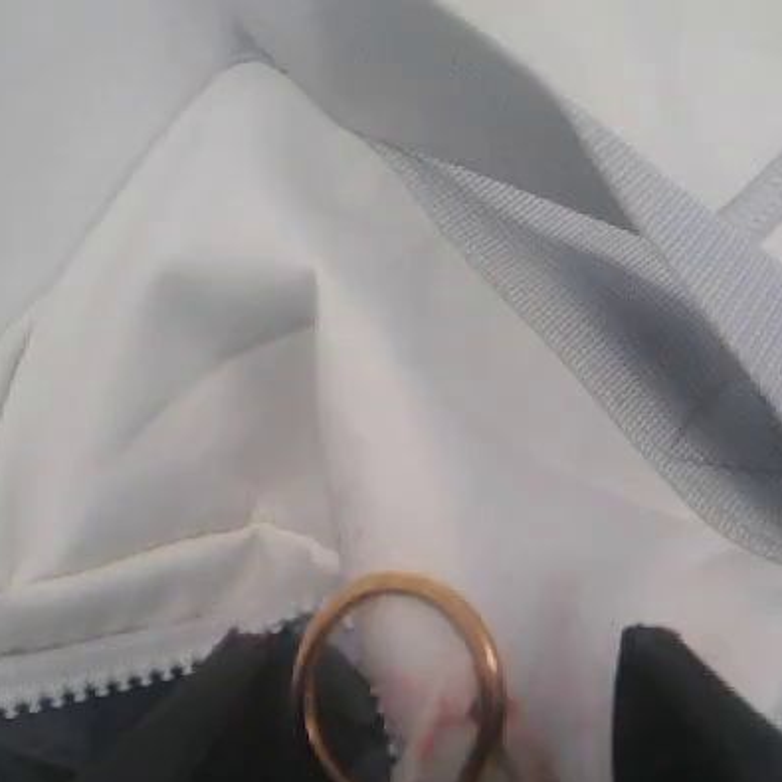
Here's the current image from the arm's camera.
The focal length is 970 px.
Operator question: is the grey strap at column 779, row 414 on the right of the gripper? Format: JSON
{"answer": true}

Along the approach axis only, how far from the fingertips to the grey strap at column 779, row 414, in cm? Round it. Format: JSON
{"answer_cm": 3}

